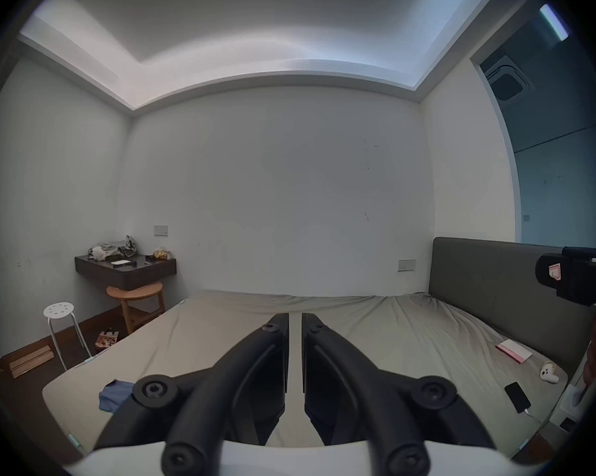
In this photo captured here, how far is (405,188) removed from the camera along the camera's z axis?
1388 millimetres

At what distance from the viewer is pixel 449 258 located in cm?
114.1

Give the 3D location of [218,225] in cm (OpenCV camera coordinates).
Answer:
(-65.0, -9.8, 144.8)

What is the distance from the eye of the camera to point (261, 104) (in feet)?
4.552

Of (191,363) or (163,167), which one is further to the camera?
(163,167)

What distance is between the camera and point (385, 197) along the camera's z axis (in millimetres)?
1399

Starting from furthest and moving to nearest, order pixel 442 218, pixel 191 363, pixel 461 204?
pixel 442 218 > pixel 461 204 > pixel 191 363

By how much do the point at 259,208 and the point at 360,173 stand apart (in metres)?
0.851

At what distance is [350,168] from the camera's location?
139.6 centimetres

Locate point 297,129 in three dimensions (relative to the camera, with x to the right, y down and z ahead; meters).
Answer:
(0.000, -0.892, 1.392)

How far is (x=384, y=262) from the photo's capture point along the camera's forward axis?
1.426 metres

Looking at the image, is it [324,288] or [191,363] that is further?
[324,288]

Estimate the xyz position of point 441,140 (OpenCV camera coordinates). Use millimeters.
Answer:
(1240, -828, 1175)

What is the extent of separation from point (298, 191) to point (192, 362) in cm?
128.1

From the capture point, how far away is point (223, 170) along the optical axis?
4.677 ft

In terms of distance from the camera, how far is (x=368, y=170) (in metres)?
1.392

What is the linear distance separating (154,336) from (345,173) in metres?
1.642

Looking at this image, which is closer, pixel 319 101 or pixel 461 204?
pixel 461 204

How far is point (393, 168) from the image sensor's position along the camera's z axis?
1383mm

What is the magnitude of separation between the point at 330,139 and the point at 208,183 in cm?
108.2

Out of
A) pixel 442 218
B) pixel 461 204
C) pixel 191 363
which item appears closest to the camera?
pixel 191 363

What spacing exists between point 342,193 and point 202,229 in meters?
1.178

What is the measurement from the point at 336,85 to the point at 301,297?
188.6 cm
